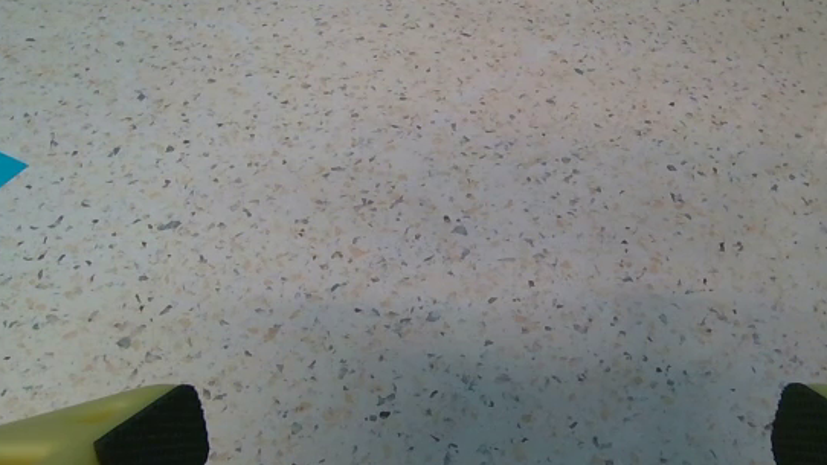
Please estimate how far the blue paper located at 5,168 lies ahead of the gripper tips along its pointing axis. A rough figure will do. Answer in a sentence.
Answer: To be level with the blue paper located at 5,168, the gripper must still advance 13 cm.
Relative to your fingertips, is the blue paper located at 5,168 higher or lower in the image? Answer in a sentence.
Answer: In the image, the blue paper located at 5,168 appears higher than the fingertips.
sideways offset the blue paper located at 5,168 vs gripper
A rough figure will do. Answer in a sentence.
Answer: The side-to-side move that centers the gripper on the blue paper located at 5,168 is 18 cm left.
